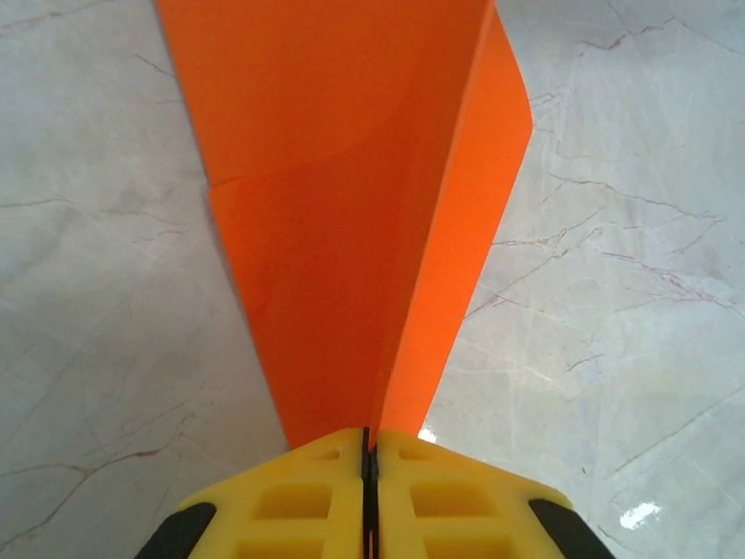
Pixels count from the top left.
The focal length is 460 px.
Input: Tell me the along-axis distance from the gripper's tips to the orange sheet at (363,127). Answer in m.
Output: 0.055
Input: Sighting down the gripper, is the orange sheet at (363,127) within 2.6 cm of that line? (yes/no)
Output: no
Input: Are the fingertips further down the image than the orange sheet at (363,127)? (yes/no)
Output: yes
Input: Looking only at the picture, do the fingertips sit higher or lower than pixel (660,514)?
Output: higher
